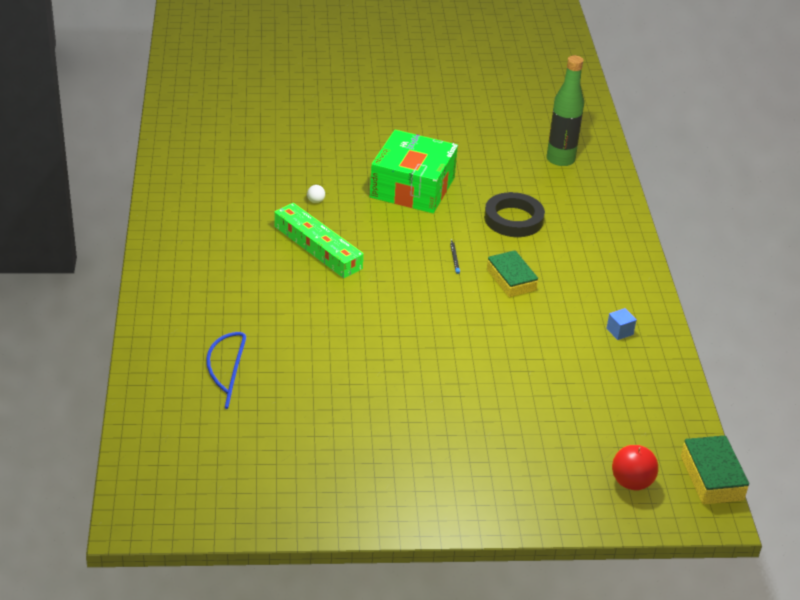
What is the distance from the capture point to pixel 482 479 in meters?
2.309

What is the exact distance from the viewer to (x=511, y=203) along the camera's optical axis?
287.3 centimetres

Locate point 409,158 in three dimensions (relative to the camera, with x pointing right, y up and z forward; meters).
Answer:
(0.018, 0.274, 2.850)

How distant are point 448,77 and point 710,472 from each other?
1278mm

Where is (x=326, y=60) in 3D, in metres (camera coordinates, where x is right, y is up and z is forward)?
(-0.164, 0.533, 3.277)

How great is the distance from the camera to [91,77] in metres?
4.504

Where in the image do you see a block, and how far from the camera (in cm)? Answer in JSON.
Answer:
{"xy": [621, 324], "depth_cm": 256.8}

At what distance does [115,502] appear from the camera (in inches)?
87.77

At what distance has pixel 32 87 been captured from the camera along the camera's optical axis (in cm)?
340.9

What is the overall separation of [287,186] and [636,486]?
39.09 inches

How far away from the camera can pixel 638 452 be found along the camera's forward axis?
227.9cm

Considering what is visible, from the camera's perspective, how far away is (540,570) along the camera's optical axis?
3089 millimetres

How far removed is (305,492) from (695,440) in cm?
62.6

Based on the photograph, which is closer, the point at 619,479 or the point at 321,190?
the point at 619,479

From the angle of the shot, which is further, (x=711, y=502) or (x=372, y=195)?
(x=372, y=195)

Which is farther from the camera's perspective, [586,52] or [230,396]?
[586,52]

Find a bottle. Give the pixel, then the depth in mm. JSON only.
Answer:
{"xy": [567, 116], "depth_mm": 2928}

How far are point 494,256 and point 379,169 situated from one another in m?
0.300

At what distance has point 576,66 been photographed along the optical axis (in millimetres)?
2873
